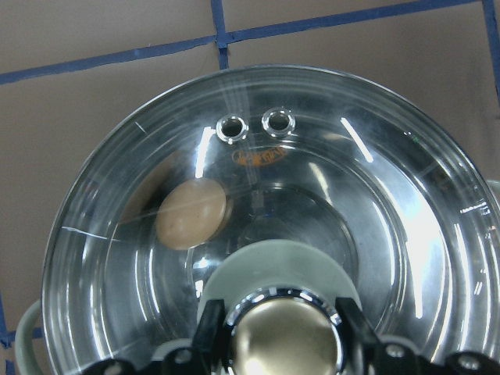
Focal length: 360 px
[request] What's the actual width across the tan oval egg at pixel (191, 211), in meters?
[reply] 0.054 m, roughly.
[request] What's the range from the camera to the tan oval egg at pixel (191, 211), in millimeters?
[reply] Approximately 247 mm.
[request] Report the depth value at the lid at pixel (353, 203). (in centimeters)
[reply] Close to 24.0 cm.
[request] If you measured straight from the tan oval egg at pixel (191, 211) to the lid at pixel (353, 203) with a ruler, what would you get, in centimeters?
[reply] Roughly 10.8 cm.
